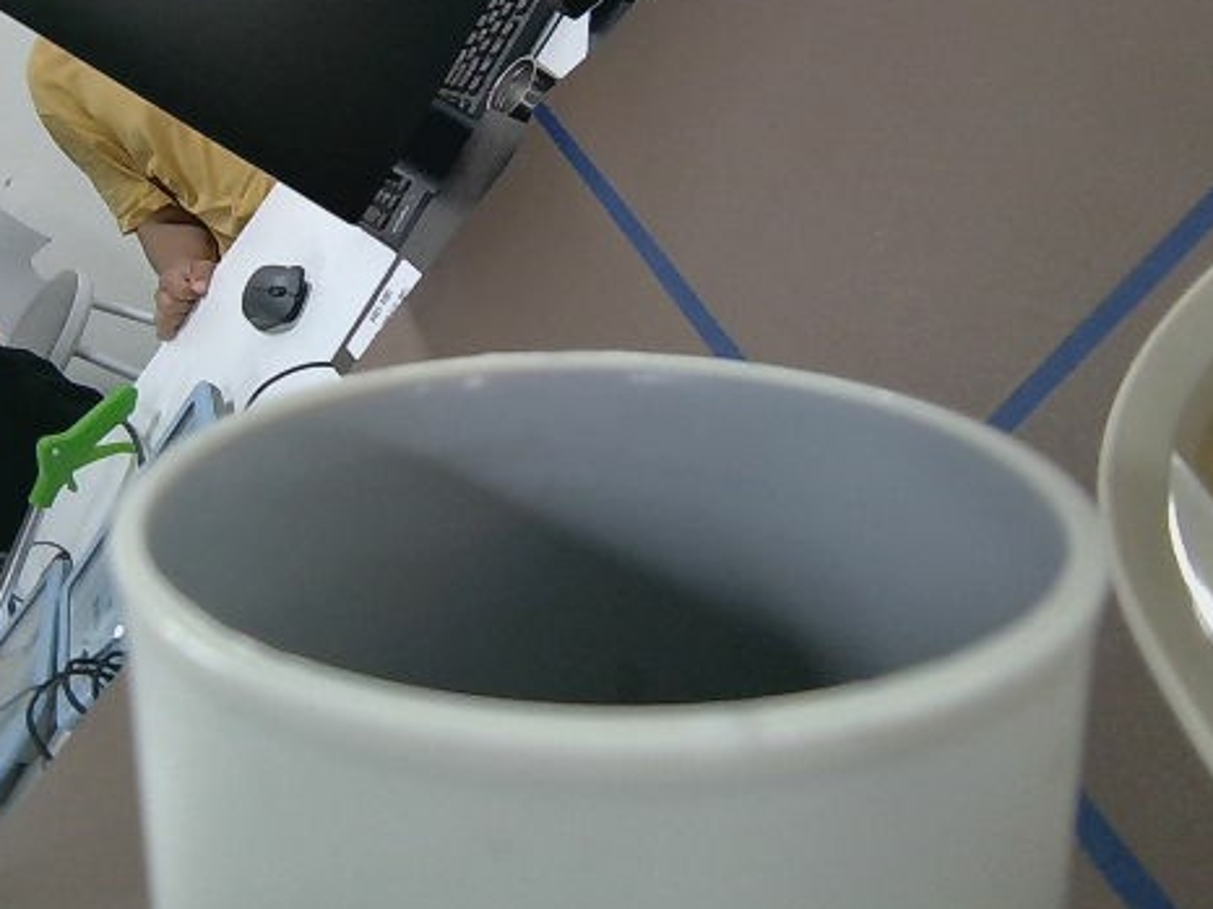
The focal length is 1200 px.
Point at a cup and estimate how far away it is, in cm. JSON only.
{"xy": [594, 634], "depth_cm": 14.7}
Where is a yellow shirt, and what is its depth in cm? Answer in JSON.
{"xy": [134, 149], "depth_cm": 171.1}
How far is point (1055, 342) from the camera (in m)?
0.379
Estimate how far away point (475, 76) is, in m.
1.057
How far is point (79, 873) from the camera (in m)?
0.769
